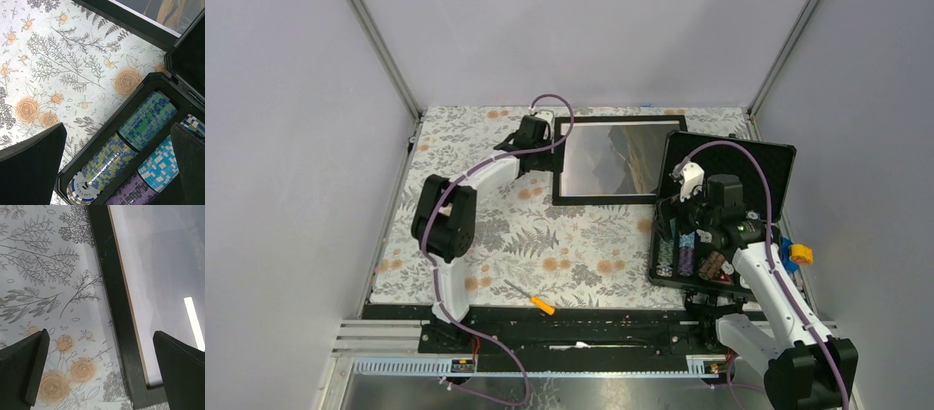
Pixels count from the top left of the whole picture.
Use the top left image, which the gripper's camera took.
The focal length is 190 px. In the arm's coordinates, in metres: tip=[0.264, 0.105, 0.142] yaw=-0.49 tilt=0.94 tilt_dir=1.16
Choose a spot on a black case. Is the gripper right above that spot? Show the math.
Black case: pixel (158, 79)
Spot straight below the gripper: (125, 123)
Gap right in the image ≈ 0.042 m
Gap up in the image ≈ 0.055 m
Image right, in the arm's axes = (cos(yaw), sin(yaw)) = (cos(-0.49), sin(-0.49)) = (0.882, -0.471)
Image up, in the arm's axes = (-sin(yaw), cos(yaw)) = (0.471, 0.882)
Move = gap right · image right + gap up · image up = 0.042 · (0.882, -0.471) + 0.055 · (0.471, 0.882) = (0.063, 0.029) m
Target = tip + move = (0.264, 0.105) + (0.063, 0.029) = (0.327, 0.134) m
Length of the move = √(0.063² + 0.029²) = 0.069 m
Lined up (within 0.02 m)? 0.069 ≥ 0.02, so no
